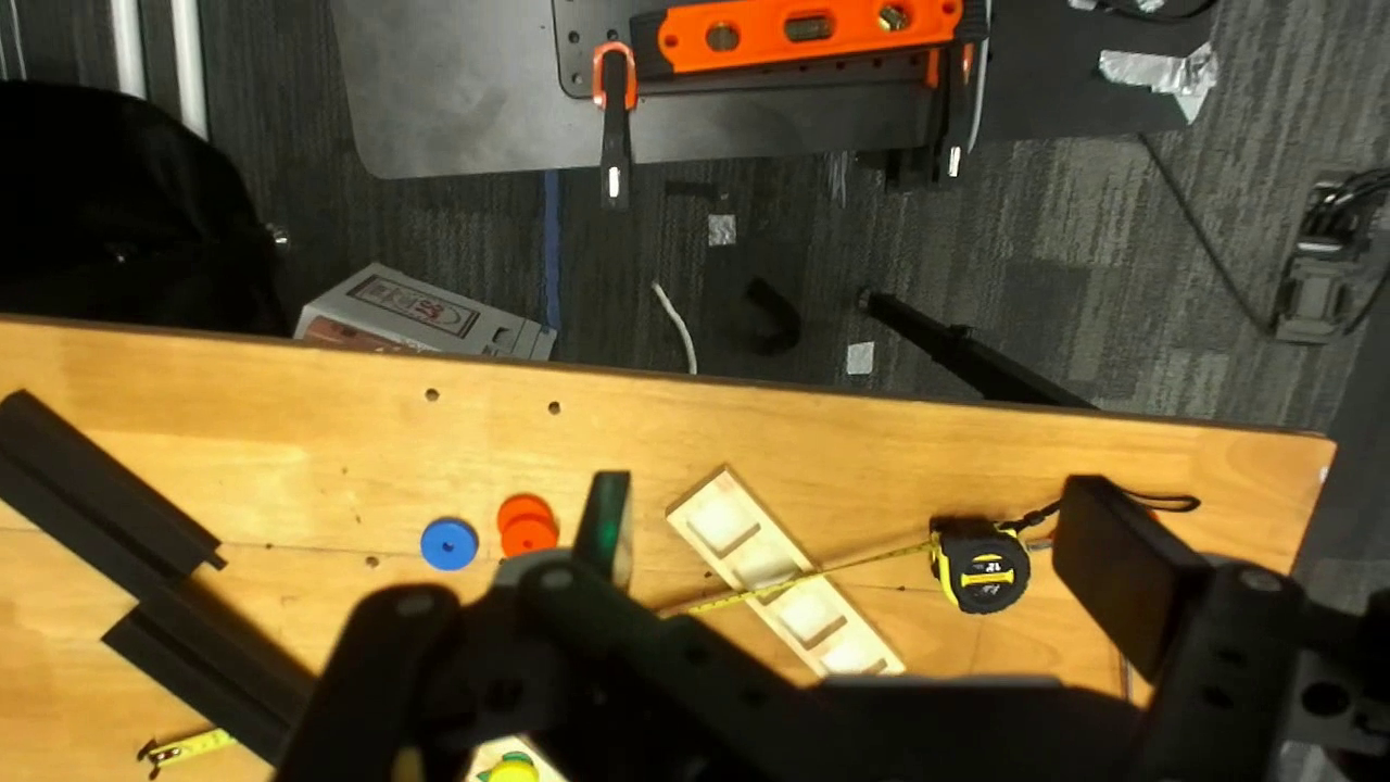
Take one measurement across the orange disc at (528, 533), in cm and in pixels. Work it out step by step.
Actual size ≈ 3.8 cm
Opposite edges: (501, 540), (556, 527)
Size in the image = √((556 - 501)² + (540 - 527)²) = 57 px
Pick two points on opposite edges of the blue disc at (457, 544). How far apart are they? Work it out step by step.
Actual size ≈ 4.0 cm
Opposite edges: (420, 544), (478, 544)
Size in the image = 478 - 420 = 58 px
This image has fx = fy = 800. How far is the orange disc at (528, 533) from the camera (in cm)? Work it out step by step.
Depth = focal length × actual size / size in the image = 800 × 3.8 / 57 = 53.3 cm
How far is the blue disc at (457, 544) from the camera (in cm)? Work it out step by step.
Depth = focal length × actual size / size in the image = 800 × 4.0 / 58 = 55.2 cm
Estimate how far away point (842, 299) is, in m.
1.415
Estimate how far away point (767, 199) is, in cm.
135.1
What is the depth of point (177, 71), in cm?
121.9
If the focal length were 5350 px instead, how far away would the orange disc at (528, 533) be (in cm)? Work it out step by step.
Depth = focal length × actual size / size in the image = 5350 × 3.8 / 57 = 356.7 cm
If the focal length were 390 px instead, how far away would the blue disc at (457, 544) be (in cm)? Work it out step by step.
Depth = focal length × actual size / size in the image = 390 × 4.0 / 58 = 26.9 cm
